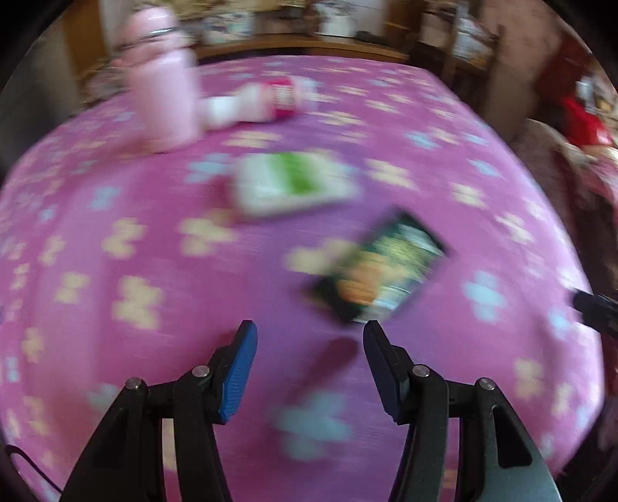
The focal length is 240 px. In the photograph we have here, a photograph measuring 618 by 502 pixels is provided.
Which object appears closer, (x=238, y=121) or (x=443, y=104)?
(x=238, y=121)

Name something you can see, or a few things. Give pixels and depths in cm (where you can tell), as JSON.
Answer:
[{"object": "red label", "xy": [283, 99], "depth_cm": 20.0}, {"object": "green-and-white packet", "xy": [290, 185], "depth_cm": 15.8}, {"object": "dark snack wrapper", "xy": [381, 270], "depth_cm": 14.7}, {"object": "upright pink flask", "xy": [162, 81]}]

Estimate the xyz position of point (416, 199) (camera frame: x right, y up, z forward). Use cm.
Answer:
(9.3, 5.6, 18.2)

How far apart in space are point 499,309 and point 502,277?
32mm

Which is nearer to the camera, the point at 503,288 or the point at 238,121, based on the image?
the point at 503,288

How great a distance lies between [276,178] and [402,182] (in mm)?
112

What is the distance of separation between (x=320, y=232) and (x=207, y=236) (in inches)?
3.09

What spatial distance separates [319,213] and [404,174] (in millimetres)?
100

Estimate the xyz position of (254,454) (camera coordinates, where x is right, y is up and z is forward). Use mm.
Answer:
(-28, -100, 94)

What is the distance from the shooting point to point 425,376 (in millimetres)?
68

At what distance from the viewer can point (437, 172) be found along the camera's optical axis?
8.12 inches

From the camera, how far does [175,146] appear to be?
7.86 inches

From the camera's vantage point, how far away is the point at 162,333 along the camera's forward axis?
0.397ft

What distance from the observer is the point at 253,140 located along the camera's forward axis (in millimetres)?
210

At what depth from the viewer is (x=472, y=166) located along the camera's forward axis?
224 millimetres

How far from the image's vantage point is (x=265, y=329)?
12.8 cm

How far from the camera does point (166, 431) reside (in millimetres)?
93
